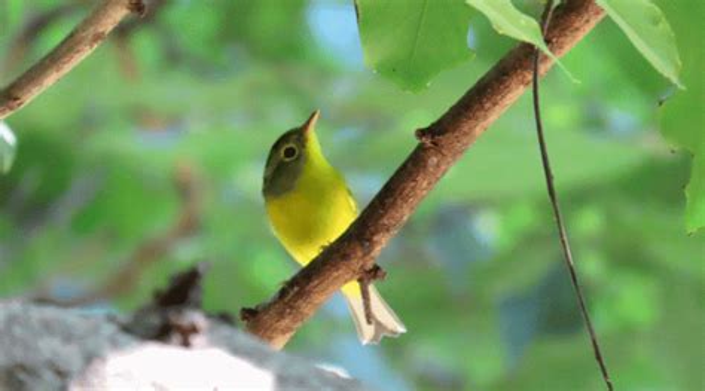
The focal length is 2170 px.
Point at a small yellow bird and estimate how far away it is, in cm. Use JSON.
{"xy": [319, 216], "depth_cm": 90.8}
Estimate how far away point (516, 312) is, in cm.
129.9
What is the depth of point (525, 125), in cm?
124.1
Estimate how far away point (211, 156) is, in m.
1.294
